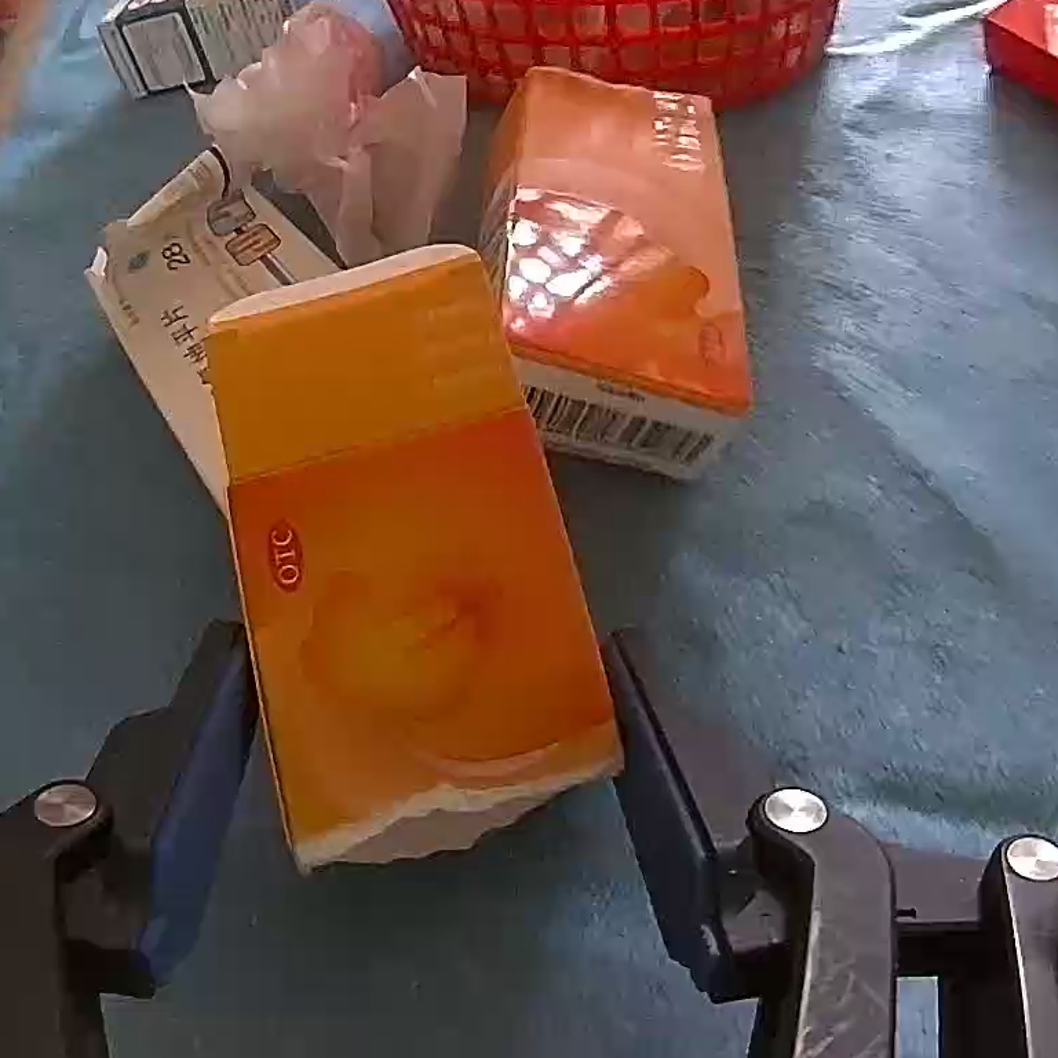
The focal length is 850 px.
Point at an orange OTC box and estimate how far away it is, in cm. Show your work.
Position in the image: (424, 644)
Endpoints: (241, 592), (561, 521)
Size in pixels = sqrt((561 - 241)^2 + (592 - 521)^2) = 328 px
True size: about 4.3 cm
Depth = focal length * true size / size in pixels = 850 * 4.3 / 328 = 11.1 cm
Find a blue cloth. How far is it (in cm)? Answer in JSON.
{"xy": [1006, 564], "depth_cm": 12.7}
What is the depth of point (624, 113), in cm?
18.0
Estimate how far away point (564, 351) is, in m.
0.13
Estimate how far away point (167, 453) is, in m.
0.18
